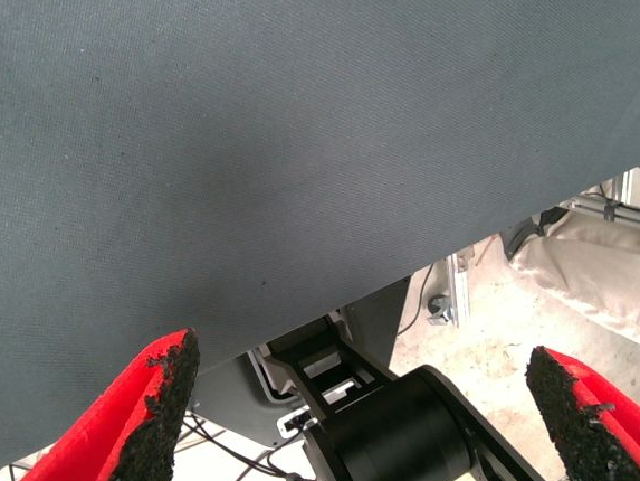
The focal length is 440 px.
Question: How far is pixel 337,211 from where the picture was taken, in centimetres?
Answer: The distance from the camera to pixel 337,211 is 18.1 cm.

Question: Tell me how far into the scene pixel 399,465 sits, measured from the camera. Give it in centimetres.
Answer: The camera is separated from pixel 399,465 by 42.7 cm.

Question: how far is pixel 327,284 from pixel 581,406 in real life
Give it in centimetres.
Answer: In the real scene, pixel 581,406 and pixel 327,284 are separated by 12.3 cm, point to point.

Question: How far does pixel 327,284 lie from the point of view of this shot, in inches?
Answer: From the lens, pixel 327,284 is about 7.5 in away.

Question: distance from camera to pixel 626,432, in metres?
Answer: Pixel 626,432 is at a depth of 0.067 m.

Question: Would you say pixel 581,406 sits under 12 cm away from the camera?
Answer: Yes.

